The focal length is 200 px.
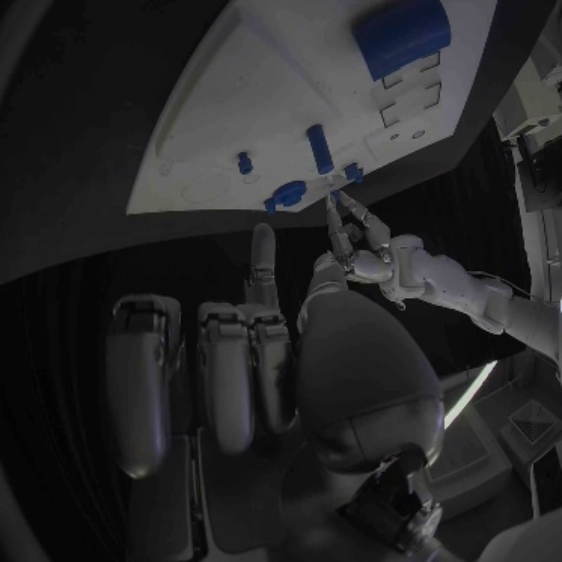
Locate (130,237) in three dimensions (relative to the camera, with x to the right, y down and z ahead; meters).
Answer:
(-0.234, -0.054, 0.266)

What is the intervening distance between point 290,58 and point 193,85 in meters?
0.062

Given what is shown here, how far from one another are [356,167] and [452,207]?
1.254 meters

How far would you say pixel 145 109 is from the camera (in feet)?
0.359

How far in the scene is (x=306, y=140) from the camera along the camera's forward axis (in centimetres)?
19.1

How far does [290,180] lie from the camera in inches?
11.99

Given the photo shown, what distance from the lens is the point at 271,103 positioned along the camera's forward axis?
0.426ft

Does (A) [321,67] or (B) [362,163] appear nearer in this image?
(A) [321,67]

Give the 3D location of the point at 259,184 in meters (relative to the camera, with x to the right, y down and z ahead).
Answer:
(-0.032, -0.113, 0.286)

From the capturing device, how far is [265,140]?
0.565 ft

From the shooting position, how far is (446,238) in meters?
1.026

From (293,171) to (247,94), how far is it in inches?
6.35

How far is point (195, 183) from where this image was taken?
0.215 metres

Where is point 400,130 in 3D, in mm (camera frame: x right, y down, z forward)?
(160, -168, 219)

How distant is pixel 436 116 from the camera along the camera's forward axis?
0.650 ft

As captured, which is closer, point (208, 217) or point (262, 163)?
point (262, 163)

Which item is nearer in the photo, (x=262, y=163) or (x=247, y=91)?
(x=247, y=91)

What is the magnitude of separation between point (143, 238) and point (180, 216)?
7.7 centimetres

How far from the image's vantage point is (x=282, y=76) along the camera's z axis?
0.356 feet

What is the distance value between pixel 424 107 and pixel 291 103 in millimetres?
149

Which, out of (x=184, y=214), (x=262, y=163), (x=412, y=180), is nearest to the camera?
(x=262, y=163)

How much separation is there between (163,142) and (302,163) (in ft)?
0.588

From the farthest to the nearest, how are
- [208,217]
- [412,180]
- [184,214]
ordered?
1. [412,180]
2. [208,217]
3. [184,214]
